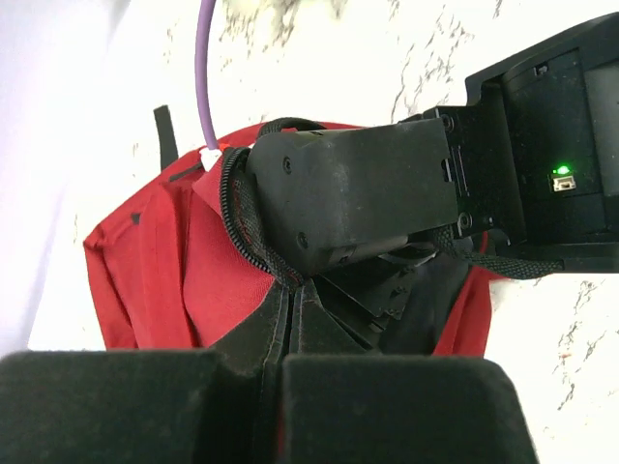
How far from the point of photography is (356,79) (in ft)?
1.238

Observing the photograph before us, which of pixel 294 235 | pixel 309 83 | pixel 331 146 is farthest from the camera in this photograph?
pixel 309 83

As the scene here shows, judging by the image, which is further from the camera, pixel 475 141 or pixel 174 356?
pixel 475 141

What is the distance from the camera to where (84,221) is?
1.777 ft

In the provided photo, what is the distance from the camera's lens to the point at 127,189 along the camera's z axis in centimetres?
50.4

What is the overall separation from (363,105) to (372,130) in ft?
0.910

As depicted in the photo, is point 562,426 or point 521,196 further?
point 562,426

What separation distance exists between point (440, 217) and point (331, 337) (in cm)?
6.9

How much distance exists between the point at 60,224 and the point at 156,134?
228mm

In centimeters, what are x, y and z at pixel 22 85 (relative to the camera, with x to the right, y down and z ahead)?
(-33.0, -17.3, 42.7)

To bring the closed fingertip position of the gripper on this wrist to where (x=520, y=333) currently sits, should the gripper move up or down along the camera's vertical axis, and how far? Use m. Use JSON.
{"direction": "down", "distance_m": 0.072}

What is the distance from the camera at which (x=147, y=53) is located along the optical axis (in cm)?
46.4

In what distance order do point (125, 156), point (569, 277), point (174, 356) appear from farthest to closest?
point (125, 156)
point (569, 277)
point (174, 356)

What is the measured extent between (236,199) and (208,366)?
12.5cm

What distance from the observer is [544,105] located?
131 mm

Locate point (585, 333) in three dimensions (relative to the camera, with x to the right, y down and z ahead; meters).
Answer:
(0.245, 0.087, 0.335)

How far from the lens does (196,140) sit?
455mm

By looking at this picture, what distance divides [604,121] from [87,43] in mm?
544

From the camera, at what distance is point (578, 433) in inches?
13.68

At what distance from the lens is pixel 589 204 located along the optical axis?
12.4cm

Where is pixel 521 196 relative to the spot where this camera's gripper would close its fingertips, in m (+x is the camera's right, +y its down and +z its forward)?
(0.091, -0.035, 0.002)

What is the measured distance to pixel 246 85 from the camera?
1.384 feet

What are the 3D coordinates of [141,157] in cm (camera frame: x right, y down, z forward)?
(-22.1, -10.3, 48.9)

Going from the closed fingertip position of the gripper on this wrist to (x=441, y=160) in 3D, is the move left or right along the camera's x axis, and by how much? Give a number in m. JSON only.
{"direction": "right", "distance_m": 0.052}

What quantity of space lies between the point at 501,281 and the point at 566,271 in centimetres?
22.9

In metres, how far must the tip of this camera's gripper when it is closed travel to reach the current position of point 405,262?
0.083

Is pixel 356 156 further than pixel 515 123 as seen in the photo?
No
